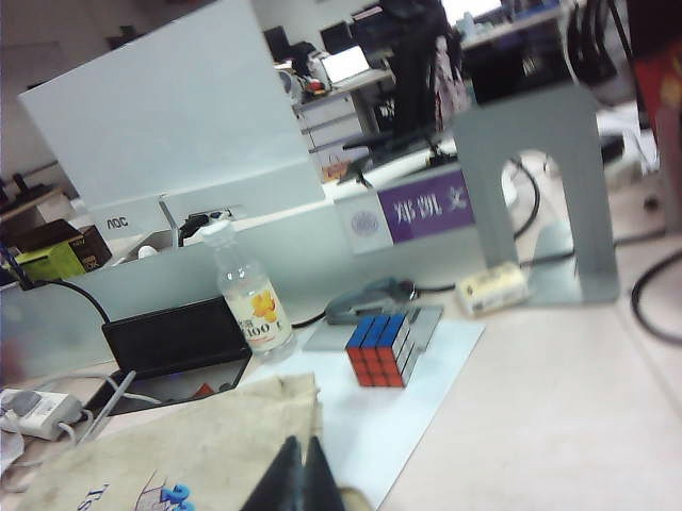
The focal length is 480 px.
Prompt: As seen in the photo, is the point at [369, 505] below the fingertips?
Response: yes

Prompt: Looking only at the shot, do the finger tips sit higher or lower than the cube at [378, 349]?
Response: lower

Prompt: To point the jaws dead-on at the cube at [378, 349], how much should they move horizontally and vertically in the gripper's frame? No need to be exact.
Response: 1 in right and 11 in down

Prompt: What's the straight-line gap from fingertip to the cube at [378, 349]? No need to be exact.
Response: approximately 17 in

